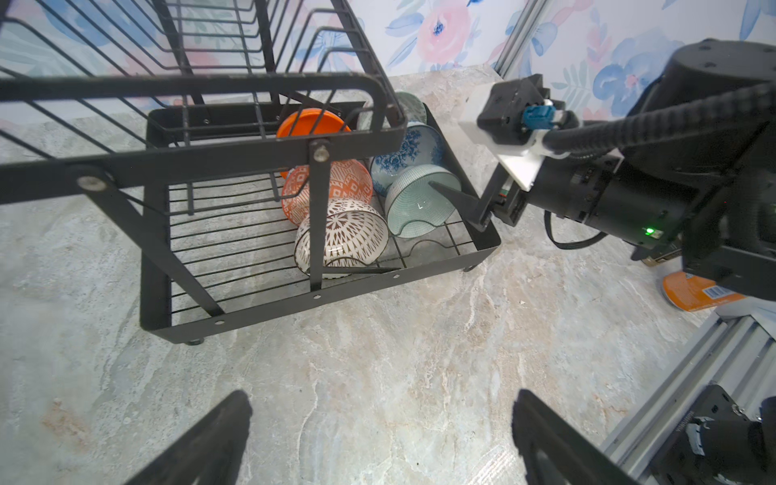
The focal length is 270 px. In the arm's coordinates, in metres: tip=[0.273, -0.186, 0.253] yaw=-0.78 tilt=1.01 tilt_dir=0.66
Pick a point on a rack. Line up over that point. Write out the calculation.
Rack: pixel (336, 294)
Going straight down, the gripper lands at: (336, 416)
Gap right in the picture ≈ -0.011 m
Gap up in the picture ≈ 0.123 m
Picture right, in the arm's axes = (cos(yaw), sin(yaw)) = (cos(-0.78), sin(-0.78)) = (0.711, -0.703)
Picture up, in the arm's axes = (-sin(yaw), cos(yaw)) = (0.703, 0.711)
Move = gap right · picture right + gap up · picture up = -0.011 · (0.711, -0.703) + 0.123 · (0.703, 0.711) = (0.079, 0.095) m
Goal = tip + move = (0.273, -0.186) + (0.079, 0.095) = (0.352, -0.091) m
Distance to move = √(0.079² + 0.095²) = 0.124 m
Lined up to begin with (within 0.02 m)? 0.124 ≥ 0.02, so no
